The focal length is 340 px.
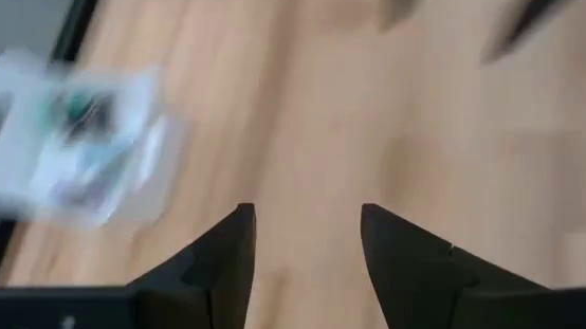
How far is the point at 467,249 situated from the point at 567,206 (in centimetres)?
8.1

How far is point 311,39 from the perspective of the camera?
0.343m

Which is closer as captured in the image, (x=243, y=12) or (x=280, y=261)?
(x=280, y=261)

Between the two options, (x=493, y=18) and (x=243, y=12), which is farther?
(x=243, y=12)

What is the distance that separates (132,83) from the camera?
359 mm

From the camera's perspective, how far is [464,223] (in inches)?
11.03

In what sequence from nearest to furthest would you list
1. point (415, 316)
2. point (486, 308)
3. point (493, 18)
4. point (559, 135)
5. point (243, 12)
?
point (486, 308), point (415, 316), point (559, 135), point (493, 18), point (243, 12)

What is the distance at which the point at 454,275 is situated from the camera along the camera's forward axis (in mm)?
63

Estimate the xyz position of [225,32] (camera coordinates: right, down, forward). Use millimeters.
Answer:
(-73, -143, 366)

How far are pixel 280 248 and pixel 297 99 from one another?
0.140m

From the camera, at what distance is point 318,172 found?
0.313m

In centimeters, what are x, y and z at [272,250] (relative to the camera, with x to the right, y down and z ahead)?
(-1.9, 7.7, 30.7)

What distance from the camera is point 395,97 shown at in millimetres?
313

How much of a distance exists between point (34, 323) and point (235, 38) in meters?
0.363

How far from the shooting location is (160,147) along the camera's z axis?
29.0cm

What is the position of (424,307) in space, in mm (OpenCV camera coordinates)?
(27, 29, 70)

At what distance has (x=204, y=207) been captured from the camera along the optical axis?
0.329 m

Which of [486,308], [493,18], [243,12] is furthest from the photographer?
[243,12]

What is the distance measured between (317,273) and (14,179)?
0.283 m

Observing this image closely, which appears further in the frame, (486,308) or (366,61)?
(366,61)

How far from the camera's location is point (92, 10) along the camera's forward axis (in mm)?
409

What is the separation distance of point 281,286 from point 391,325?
0.225 m

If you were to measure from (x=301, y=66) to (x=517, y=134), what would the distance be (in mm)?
198
